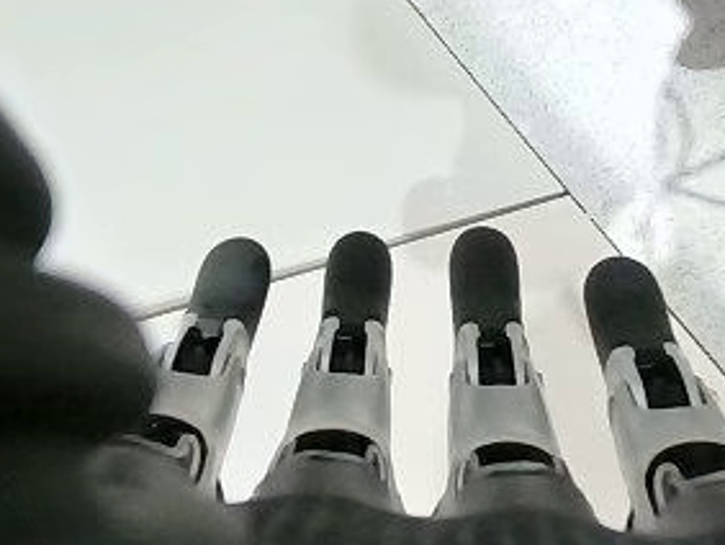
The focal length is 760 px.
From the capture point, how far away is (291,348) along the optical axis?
0.716 feet

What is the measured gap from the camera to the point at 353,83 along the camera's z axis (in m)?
0.362

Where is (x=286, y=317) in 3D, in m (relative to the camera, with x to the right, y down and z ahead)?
(-0.022, 0.013, 0.225)

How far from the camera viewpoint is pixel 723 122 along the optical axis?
498 mm

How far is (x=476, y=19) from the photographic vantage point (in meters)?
0.572

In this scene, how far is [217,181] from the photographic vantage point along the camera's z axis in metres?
0.241

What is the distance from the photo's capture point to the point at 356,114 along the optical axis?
0.342 metres

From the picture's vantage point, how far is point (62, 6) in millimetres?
246

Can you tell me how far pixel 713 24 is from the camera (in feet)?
1.619

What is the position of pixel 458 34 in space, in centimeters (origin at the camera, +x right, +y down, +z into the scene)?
(7.3, -18.1, 57.9)

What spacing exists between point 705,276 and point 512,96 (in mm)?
186

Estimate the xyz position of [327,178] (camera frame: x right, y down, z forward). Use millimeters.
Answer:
(-13, -36, 288)

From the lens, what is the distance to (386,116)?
36.3cm
